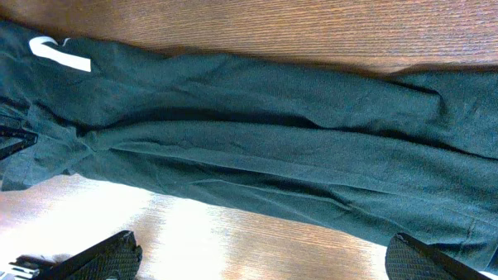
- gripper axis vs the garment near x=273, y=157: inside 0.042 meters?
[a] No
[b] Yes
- [a] No
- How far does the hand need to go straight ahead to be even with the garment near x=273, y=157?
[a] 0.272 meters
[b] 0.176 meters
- [b] 0.176 meters
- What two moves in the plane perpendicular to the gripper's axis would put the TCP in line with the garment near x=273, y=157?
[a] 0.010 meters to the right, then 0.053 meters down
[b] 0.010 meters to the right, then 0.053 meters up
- [a] 0.010 meters to the right, then 0.053 meters down
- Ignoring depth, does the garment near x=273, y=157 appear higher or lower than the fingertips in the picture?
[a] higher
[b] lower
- [a] higher
